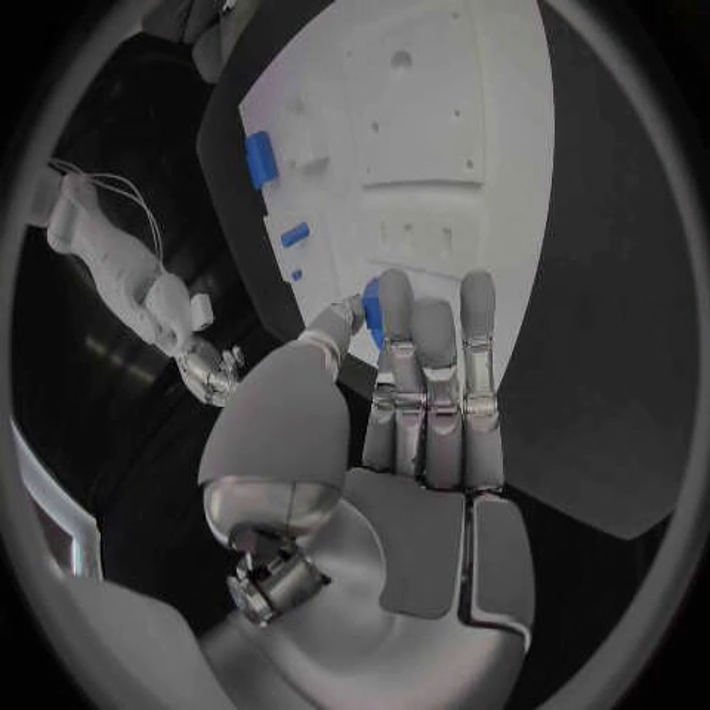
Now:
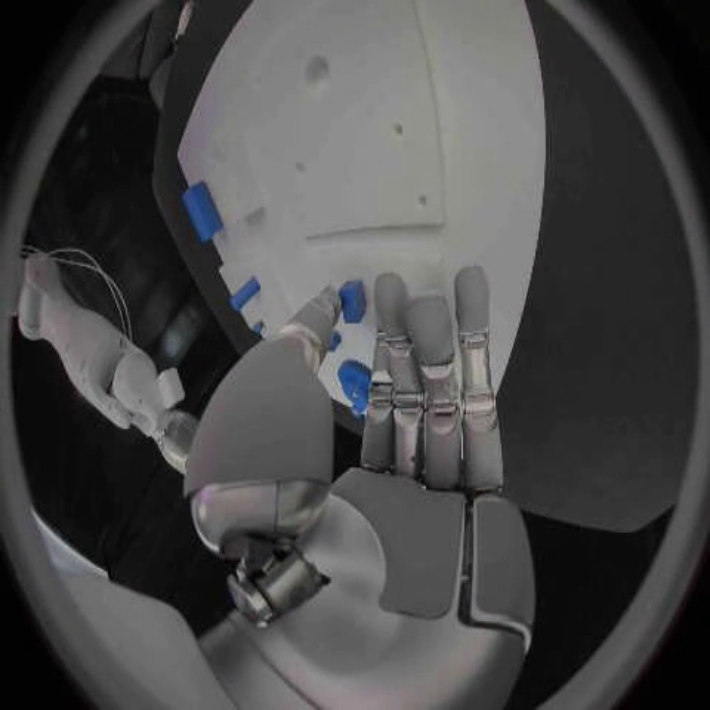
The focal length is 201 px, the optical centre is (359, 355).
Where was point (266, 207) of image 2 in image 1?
[331, 158]
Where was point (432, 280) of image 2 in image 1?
[471, 228]
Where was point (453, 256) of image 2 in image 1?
[488, 212]
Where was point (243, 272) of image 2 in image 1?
[292, 219]
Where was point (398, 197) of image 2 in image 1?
[451, 160]
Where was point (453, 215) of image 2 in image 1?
[490, 180]
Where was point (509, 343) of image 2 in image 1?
[529, 293]
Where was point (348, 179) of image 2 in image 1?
[413, 142]
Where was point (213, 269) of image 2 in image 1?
[252, 224]
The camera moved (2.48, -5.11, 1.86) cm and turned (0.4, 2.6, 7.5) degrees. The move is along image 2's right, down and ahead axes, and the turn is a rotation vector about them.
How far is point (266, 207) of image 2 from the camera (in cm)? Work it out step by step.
Same point in image 1: (331, 158)
Lens distortion: too large to triangulate
Depth ≈ 15.0 cm
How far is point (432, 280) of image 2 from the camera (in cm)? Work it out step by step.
Same point in image 1: (471, 228)
Lens distortion: too large to triangulate
Depth ≈ 11.4 cm
